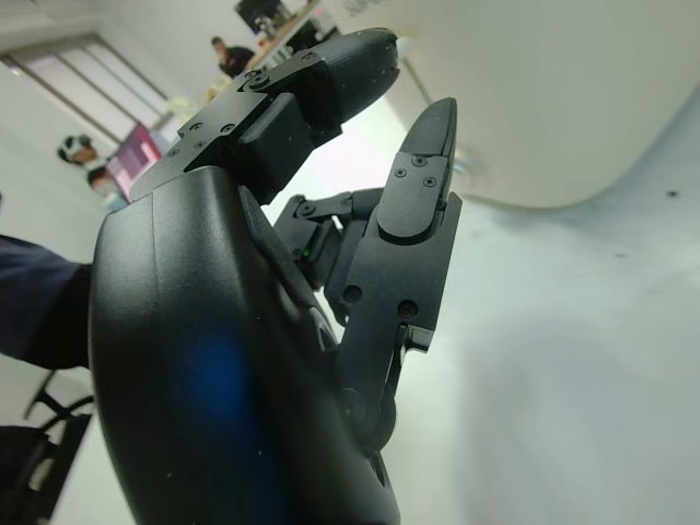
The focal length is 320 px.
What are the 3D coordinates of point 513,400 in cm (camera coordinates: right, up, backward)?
(6.6, -5.6, -12.5)

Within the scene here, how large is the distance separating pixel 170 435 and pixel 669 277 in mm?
159

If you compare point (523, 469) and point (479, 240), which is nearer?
point (523, 469)

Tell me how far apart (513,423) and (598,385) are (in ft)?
0.105

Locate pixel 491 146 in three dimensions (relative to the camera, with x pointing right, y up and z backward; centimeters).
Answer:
(6.4, 4.6, -13.8)

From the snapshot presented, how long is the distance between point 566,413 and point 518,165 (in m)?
0.097

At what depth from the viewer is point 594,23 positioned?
98mm

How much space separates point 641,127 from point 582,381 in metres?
0.100

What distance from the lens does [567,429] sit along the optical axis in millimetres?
109

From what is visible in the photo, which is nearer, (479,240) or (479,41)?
(479,41)

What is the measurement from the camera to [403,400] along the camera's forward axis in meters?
0.154

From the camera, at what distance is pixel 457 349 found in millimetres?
150

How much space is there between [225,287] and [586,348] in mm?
134

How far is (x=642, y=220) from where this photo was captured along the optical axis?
131 mm

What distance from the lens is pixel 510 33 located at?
10.2cm

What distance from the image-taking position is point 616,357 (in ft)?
0.367

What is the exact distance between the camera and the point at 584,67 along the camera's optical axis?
10.6 centimetres

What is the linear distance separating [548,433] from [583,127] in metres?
0.111

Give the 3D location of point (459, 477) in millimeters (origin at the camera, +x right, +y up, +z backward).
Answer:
(45, -84, -122)

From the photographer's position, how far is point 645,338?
109 millimetres
